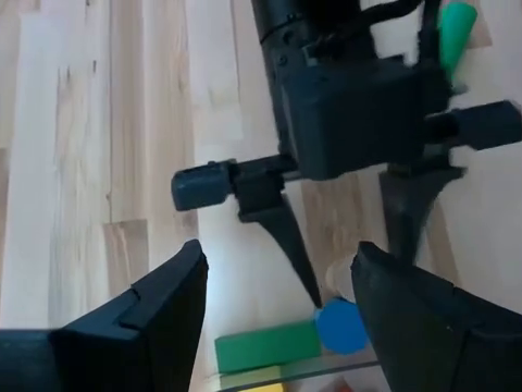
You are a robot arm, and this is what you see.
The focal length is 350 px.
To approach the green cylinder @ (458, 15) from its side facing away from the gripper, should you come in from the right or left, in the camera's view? right
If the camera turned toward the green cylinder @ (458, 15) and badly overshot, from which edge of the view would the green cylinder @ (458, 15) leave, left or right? left
